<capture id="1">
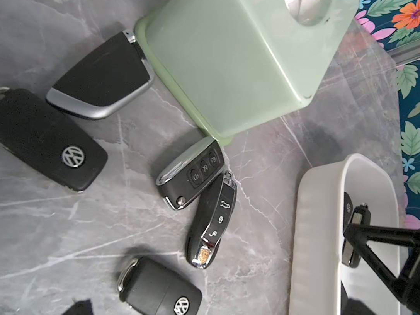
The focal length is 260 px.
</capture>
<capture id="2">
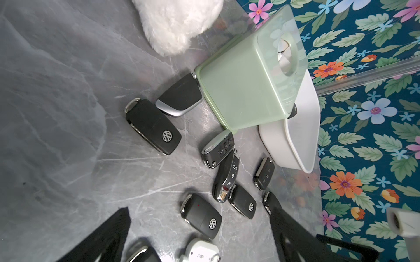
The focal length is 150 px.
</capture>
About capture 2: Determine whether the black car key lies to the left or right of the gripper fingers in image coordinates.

left

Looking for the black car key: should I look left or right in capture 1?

left

